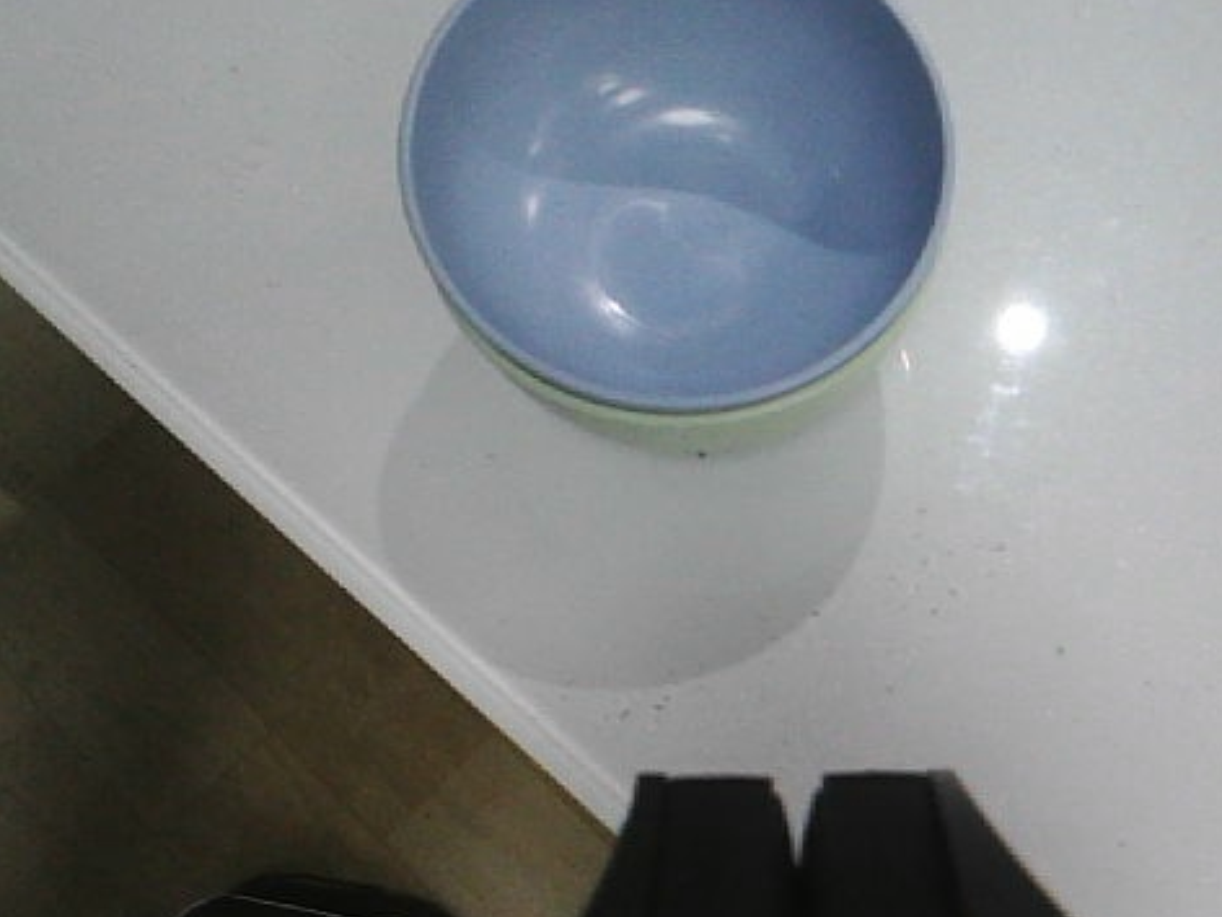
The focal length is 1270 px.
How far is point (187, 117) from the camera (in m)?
0.408
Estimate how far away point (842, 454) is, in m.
0.362
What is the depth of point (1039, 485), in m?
0.357
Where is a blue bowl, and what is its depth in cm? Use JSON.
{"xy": [674, 141], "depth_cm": 37.5}
